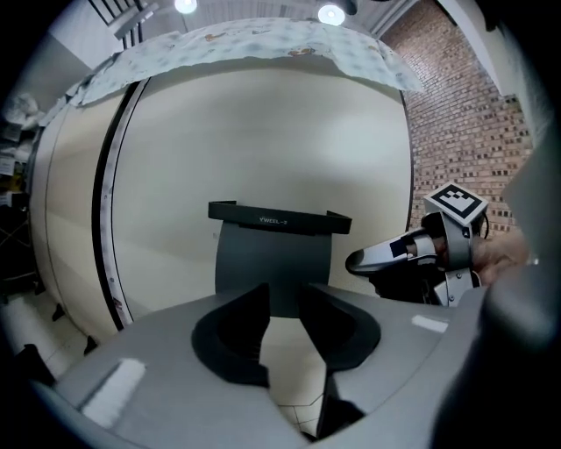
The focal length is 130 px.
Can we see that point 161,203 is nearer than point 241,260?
No

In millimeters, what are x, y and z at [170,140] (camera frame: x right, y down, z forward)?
(-269, -199, 235)

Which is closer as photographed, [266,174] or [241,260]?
[241,260]

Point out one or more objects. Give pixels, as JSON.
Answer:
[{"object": "brick wall", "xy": [457, 115]}, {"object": "black strip", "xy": [98, 219]}]

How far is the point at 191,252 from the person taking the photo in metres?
0.256

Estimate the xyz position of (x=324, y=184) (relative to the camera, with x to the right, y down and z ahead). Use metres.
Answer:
(0.083, -0.073, 0.240)

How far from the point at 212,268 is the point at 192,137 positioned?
298 mm

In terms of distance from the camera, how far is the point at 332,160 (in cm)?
23.6

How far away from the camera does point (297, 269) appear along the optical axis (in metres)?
0.136

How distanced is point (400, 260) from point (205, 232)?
0.314m

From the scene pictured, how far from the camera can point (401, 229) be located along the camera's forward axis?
9.75 inches

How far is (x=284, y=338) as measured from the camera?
27.0 cm

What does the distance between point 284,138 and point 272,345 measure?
1.611 feet

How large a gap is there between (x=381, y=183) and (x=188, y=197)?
16.26 inches

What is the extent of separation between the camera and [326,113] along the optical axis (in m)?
0.227

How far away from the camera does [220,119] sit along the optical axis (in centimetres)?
23.0

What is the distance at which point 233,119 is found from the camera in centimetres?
23.0
